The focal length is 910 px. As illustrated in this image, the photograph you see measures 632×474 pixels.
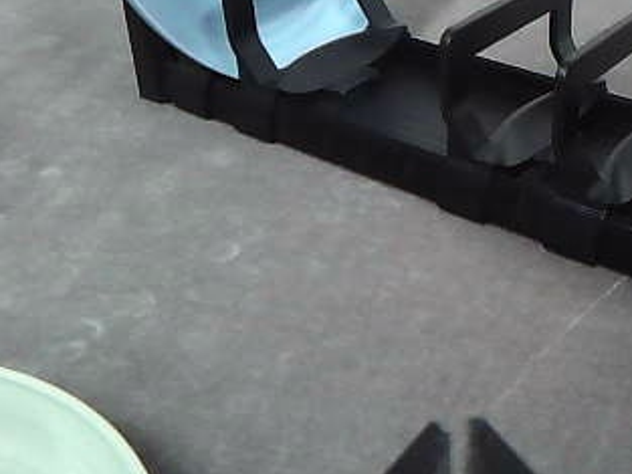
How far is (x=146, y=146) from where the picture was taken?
454 mm

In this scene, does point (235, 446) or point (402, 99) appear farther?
point (402, 99)

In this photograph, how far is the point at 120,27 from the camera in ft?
1.935

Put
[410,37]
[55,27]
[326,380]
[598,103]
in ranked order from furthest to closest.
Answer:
1. [55,27]
2. [410,37]
3. [598,103]
4. [326,380]

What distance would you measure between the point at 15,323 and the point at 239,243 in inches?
3.42

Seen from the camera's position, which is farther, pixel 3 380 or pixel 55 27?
pixel 55 27

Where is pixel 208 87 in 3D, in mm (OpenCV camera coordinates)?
(-52, -74, 467)

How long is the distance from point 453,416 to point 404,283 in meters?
0.073

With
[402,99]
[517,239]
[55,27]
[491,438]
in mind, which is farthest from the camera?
[55,27]

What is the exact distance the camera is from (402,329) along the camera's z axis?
327mm

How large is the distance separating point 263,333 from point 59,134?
192 millimetres

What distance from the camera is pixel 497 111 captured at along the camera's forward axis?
45.7 cm

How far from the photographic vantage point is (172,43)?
0.433 meters

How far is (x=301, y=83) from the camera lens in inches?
18.27

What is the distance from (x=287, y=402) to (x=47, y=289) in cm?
11.4

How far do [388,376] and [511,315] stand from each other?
0.180 feet

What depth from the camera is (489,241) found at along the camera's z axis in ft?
1.217

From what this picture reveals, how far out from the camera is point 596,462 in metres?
0.268

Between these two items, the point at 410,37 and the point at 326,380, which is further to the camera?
the point at 410,37

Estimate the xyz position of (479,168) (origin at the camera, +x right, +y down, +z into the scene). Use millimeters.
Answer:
(67, -28, 372)

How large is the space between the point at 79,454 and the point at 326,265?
0.426 ft

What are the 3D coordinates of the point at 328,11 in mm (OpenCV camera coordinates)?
(7, -126, 513)

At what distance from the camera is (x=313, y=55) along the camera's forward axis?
18.95 inches
